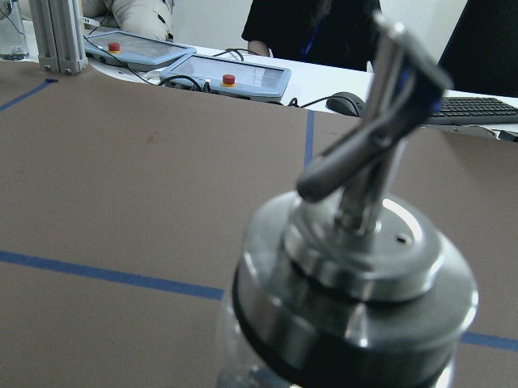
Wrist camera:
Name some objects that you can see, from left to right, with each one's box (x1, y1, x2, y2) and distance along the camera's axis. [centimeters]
1. clear plastic container: [0, 0, 29, 61], 93.1 cm
2. aluminum profile post: [29, 0, 87, 74], 55.3 cm
3. tablet with red button: [85, 31, 196, 71], 100.9 cm
4. tablet with red button: [160, 54, 291, 101], 86.2 cm
5. clear plastic container: [216, 293, 293, 388], 10.1 cm
6. black computer mouse: [326, 92, 366, 117], 87.6 cm
7. black keyboard: [426, 97, 518, 125], 95.0 cm
8. black monitor: [439, 0, 518, 97], 63.9 cm

